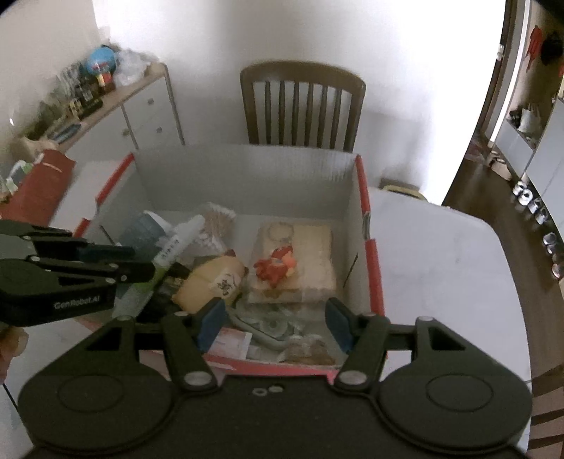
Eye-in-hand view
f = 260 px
> How distant is the surface at (x=97, y=48) from the surface at (x=188, y=264)?
Approx. 116.7 centimeters.
> Along the viewing direction, how far away is the surface at (x=188, y=264)?
Approx. 28.3 centimeters.
> The surface at (x=97, y=48) — depth?
Approx. 69.6 centimeters.
